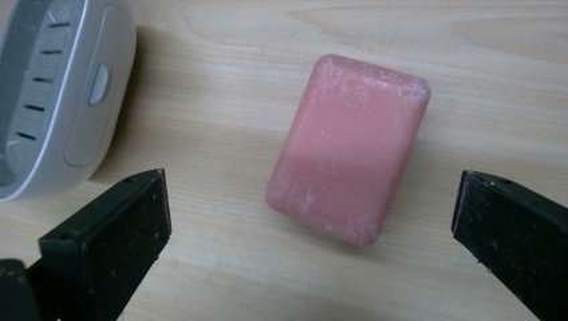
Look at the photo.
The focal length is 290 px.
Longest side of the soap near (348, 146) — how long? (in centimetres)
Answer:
It measures roughly 7.4 cm.
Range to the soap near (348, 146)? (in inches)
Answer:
Approximately 4.8 in.
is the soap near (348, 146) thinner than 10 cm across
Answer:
yes
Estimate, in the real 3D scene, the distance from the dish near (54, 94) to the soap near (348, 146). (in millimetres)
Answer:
132 mm or so.
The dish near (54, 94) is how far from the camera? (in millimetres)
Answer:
About 129 mm.
